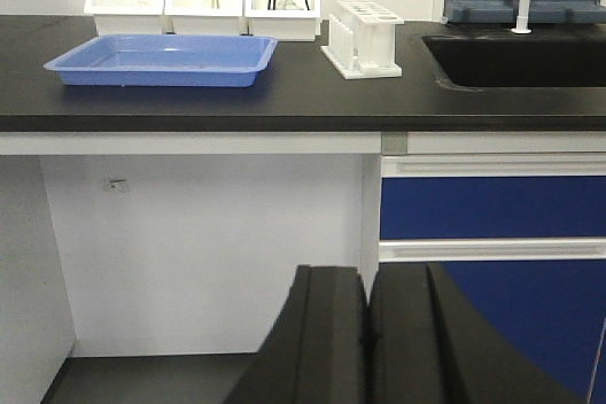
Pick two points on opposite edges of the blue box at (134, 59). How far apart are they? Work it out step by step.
Real span ≈ 32.9 cm
Opposite edges: (54, 59), (268, 61)
Span in pixels = √((268 - 54)² + (61 - 59)²) = 214 px
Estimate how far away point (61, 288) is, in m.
1.27
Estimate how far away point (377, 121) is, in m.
0.78
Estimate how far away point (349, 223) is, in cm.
126.8
